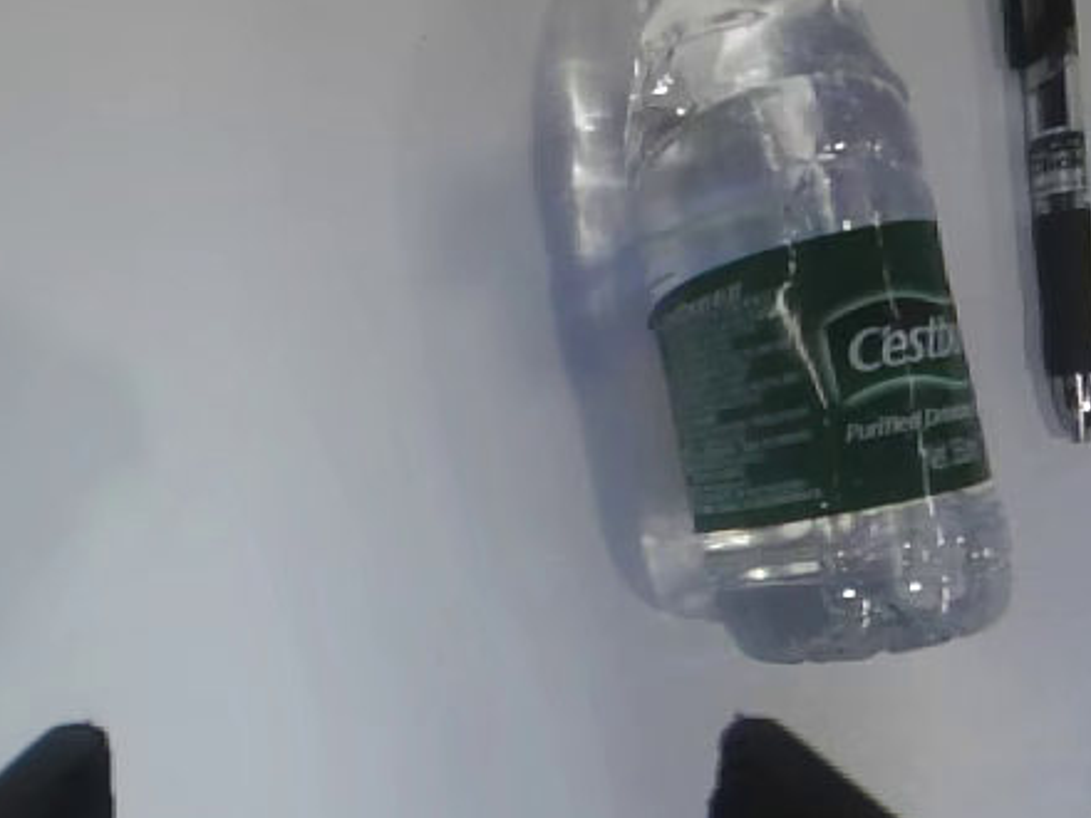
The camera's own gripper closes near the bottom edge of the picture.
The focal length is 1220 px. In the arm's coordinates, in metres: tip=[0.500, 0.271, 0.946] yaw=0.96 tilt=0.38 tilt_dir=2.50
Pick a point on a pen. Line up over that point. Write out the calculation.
Pen: pixel (1062, 204)
Going straight down, the gripper lands at: (392, 626)
Error right in the image ≈ 0.156 m
Error up in the image ≈ 0.100 m
Image right, in the arm's axes = (cos(yaw), sin(yaw)) = (cos(0.96), sin(0.96)) = (0.574, 0.819)
Image up, in the arm's axes = (-sin(yaw), cos(yaw)) = (-0.819, 0.574)
Move = error right × image right + error up × image up = 0.156 × (0.574, 0.819) + 0.100 × (-0.819, 0.574) = (0.008, 0.185) m
New position = tip + move = (0.500, 0.271) + (0.008, 0.185) = (0.508, 0.456) m
Length of the move = √(0.008² + 0.185²) = 0.185 m
Lined up to begin with (within 0.02 m)? 0.185 ≥ 0.02, so no
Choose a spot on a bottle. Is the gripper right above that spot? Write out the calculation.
Bottle: pixel (851, 529)
Going straight down, the gripper lands at: (392, 626)
Error right in the image ≈ 0.089 m
Error up in the image ≈ 0.026 m
Image right, in the arm's axes = (cos(yaw), sin(yaw)) = (cos(0.96), sin(0.96)) = (0.574, 0.819)
Image up, in the arm's axes = (-sin(yaw), cos(yaw)) = (-0.819, 0.574)
Move = error right × image right + error up × image up = 0.089 × (0.574, 0.819) + 0.026 × (-0.819, 0.574) = (0.030, 0.088) m
New position = tip + move = (0.500, 0.271) + (0.030, 0.088) = (0.530, 0.359) m
Length of the move = √(0.030² + 0.088²) = 0.093 m
Lined up (within 0.02 m)? 0.093 ≥ 0.02, so no
